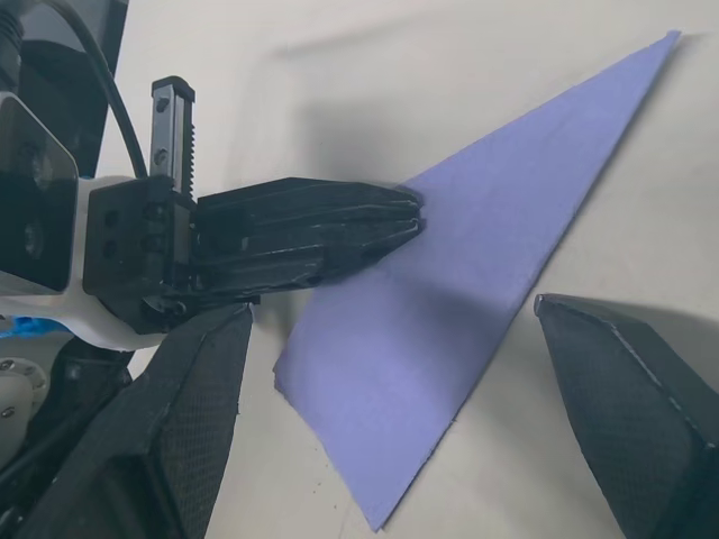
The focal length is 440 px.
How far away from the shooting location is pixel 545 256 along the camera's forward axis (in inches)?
4.02

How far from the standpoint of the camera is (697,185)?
0.283 ft

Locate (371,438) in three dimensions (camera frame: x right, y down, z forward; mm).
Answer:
(3, 51, 130)

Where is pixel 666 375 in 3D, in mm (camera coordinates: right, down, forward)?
(45, 16, 63)

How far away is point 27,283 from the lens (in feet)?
0.374

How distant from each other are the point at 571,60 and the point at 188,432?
0.114 metres

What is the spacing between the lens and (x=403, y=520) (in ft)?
0.392

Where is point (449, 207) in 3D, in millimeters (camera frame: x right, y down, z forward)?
(25, -17, 124)

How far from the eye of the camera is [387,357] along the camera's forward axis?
0.131 metres

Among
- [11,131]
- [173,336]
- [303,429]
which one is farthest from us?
[303,429]

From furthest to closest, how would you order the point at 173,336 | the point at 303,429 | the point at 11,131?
1. the point at 303,429
2. the point at 11,131
3. the point at 173,336

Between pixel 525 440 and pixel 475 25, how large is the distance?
11.5 centimetres

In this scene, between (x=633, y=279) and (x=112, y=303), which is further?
(x=112, y=303)

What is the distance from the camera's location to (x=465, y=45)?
131 millimetres

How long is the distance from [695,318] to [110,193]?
15.5cm

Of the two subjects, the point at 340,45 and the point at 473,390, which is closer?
the point at 473,390

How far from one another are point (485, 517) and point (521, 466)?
1.6 cm

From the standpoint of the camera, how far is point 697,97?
0.088m

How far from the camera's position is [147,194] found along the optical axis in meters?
0.132

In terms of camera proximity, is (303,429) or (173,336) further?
(303,429)

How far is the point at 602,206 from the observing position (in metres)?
0.097

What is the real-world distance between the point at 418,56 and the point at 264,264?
0.085m

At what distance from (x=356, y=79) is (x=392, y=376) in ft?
0.368
